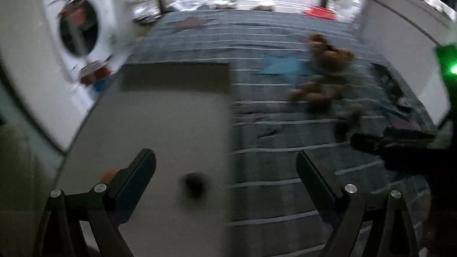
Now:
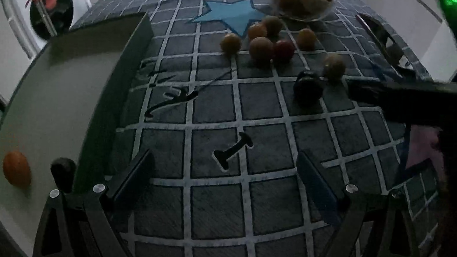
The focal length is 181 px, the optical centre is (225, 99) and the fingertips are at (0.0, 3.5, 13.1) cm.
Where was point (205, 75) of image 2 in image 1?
[282, 117]
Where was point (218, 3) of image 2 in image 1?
[273, 57]
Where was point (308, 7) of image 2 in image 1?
[338, 65]
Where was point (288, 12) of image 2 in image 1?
[326, 69]
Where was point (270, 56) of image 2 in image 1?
[320, 105]
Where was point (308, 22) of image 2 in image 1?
[338, 76]
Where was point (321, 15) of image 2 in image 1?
[346, 70]
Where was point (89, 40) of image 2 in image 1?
[163, 76]
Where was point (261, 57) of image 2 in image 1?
[315, 106]
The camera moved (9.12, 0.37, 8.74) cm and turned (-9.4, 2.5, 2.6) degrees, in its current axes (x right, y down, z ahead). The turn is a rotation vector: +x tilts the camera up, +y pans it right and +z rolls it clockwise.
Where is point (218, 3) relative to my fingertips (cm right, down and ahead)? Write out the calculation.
In image 1: (273, 57)
Lens distortion: too large to triangulate
Estimated depth ~ 27.0 cm
Right of the camera ~ -1.1 cm
Down from the camera ~ -15.9 cm
Offset = (right, down, depth) - fingertips = (-1.1, -15.9, 27.0) - (0.0, 3.5, 13.1) = (-1.1, -19.4, 13.9) cm
Between the fingers? no
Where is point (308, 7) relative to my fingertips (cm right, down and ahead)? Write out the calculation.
In image 1: (338, 65)
Lens distortion: too large to triangulate
Estimated depth ~ 21.1 cm
Right of the camera ~ 11.6 cm
Down from the camera ~ -13.0 cm
Offset = (right, down, depth) - fingertips = (11.6, -13.0, 21.1) - (0.0, 3.5, 13.1) = (11.6, -16.5, 8.0) cm
Between the fingers? no
